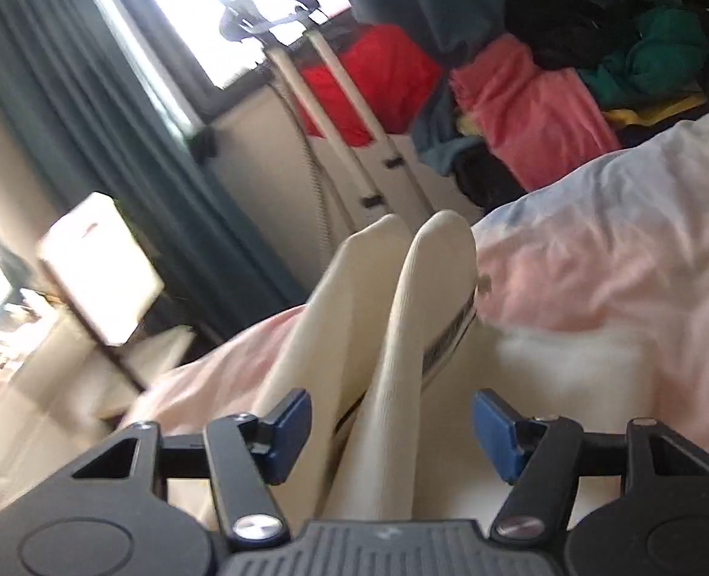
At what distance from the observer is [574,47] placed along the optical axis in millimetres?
914

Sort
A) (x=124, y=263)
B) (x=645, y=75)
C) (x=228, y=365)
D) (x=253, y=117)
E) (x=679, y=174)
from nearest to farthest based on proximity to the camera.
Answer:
(x=679, y=174), (x=228, y=365), (x=645, y=75), (x=124, y=263), (x=253, y=117)

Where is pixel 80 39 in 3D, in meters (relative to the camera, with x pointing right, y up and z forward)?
(-1.073, 0.945, 1.299)

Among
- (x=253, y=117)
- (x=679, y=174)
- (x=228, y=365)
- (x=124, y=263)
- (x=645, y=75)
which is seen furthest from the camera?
(x=253, y=117)

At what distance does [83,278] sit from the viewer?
1079mm

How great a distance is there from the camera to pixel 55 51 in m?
1.334

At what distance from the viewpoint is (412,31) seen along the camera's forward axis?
119.3cm

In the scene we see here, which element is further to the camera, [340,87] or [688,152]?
[340,87]

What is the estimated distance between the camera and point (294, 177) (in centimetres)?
163.1

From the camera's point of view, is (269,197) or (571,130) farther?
(269,197)

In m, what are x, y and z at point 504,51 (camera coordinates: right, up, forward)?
(0.402, 0.662, 1.083)

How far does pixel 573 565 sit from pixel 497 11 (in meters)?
1.476

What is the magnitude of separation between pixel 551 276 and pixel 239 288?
157.3 cm

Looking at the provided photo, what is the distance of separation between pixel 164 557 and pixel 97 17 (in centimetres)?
187.7

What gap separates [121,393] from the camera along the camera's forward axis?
4.639ft

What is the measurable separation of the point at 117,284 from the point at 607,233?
125.0cm

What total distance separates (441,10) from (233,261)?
3.869 feet

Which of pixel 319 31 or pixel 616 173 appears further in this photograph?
pixel 319 31

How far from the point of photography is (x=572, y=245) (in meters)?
0.361

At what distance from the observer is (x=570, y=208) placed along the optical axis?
39.1 centimetres

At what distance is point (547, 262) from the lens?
365 millimetres

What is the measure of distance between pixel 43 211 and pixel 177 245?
2.395 ft

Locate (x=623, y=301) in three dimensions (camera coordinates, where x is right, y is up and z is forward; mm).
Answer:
(201, -10, 296)
